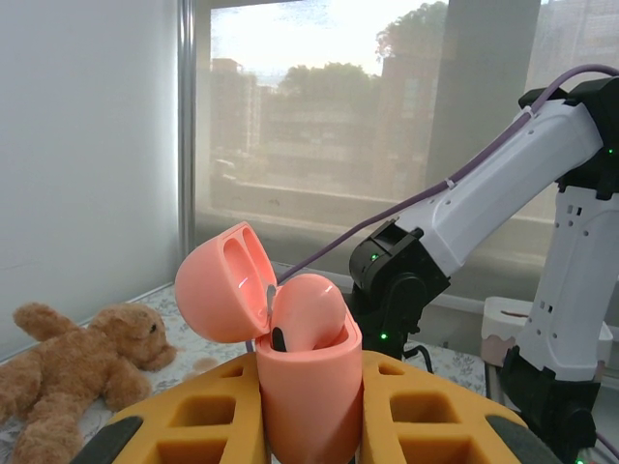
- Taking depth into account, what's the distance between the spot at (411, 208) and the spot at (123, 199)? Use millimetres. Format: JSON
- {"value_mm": 681}
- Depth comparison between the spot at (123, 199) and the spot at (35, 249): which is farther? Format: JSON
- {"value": "spot at (123, 199)"}
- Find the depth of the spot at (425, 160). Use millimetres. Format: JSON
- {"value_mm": 786}
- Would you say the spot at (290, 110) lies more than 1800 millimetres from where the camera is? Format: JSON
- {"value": false}
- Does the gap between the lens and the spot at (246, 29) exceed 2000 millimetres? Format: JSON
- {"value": false}
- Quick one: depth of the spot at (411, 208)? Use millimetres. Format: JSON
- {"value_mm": 371}
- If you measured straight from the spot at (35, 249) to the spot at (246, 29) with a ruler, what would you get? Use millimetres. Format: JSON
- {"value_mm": 633}
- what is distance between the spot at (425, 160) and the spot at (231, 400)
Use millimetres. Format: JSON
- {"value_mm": 782}
